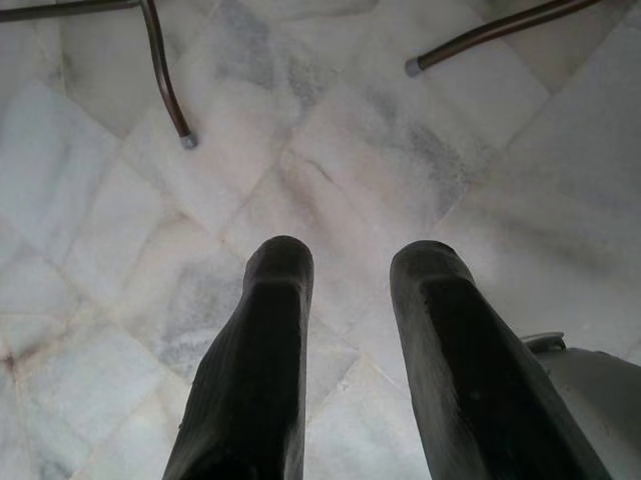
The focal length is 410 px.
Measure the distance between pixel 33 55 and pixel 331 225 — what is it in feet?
2.41

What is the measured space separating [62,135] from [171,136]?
0.844 feet

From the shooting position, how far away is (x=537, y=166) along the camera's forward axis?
0.61 m

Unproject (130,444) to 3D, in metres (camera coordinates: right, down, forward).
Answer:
(-0.354, 0.386, 0.761)

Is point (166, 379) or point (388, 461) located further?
point (166, 379)

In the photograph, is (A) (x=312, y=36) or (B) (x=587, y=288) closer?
(B) (x=587, y=288)

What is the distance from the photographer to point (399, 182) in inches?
25.56

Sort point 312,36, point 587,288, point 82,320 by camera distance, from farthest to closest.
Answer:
point 82,320, point 312,36, point 587,288

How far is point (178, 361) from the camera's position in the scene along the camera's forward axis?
73.6 centimetres

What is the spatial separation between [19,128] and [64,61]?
0.17m

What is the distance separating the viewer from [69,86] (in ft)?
2.69

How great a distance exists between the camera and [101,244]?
780 mm

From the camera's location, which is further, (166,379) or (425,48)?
(166,379)

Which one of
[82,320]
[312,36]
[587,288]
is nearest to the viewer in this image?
[587,288]

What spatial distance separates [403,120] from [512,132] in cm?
16.7

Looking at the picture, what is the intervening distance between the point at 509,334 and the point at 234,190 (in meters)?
0.67

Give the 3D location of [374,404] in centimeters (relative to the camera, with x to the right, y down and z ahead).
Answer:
(8.8, 26.5, 64.8)

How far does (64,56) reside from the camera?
2.718ft

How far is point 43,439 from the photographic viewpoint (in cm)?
81.0

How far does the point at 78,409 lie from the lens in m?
0.79

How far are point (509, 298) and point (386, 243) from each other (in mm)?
203

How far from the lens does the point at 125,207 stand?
76.7cm

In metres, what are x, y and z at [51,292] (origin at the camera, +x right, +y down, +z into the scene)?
(-0.534, 0.106, 0.809)
